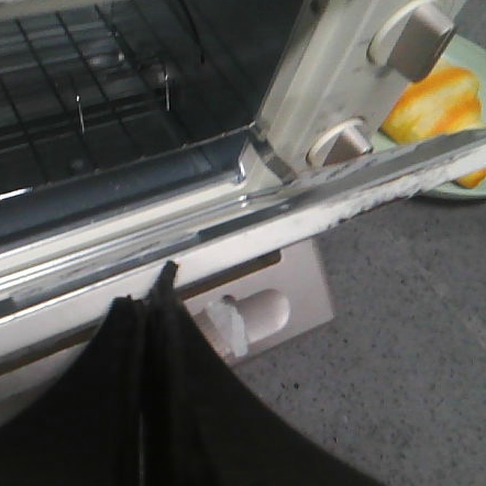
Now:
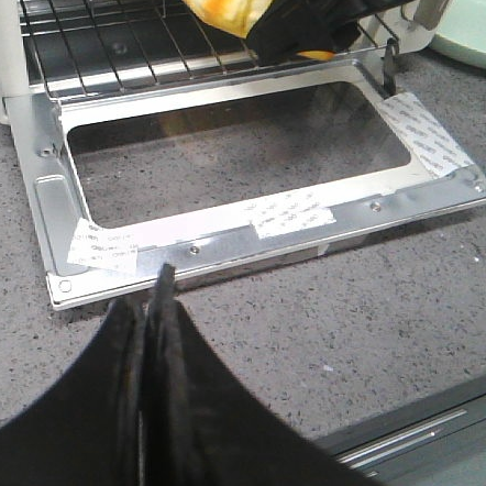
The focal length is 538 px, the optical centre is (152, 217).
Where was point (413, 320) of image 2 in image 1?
out of view
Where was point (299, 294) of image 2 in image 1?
out of view
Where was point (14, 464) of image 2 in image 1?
on the gripper
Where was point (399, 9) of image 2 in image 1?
[312, 159]
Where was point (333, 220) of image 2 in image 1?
out of view
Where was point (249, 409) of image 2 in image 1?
on the gripper
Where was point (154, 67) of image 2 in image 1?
out of view
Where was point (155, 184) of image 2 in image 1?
out of view
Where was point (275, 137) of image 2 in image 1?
hidden
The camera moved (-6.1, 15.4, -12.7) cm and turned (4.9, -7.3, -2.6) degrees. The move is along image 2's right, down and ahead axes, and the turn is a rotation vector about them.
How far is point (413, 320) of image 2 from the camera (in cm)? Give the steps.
In image 1: out of view, so can't triangulate
Depth by eye ≈ 32.2 cm
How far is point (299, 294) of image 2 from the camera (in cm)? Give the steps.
In image 1: out of view, so can't triangulate
Depth by eye ≈ 32.9 cm
